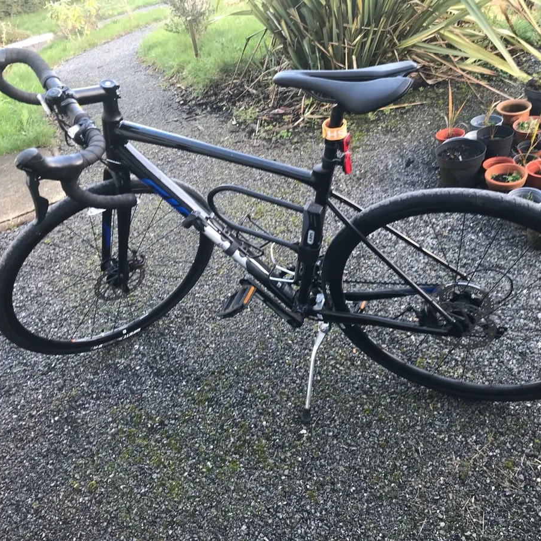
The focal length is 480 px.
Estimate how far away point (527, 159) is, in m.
2.961
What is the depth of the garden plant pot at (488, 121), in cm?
335.2
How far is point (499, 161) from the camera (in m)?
2.875
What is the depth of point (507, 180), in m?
2.742
